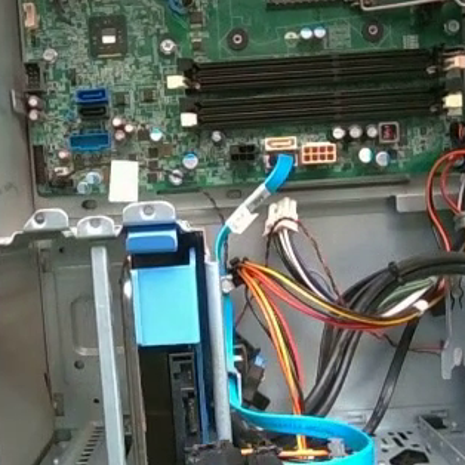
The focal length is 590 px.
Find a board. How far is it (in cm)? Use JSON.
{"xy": [107, 31], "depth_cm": 33.0}
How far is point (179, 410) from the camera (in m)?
0.206
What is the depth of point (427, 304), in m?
0.297
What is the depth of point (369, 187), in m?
0.347
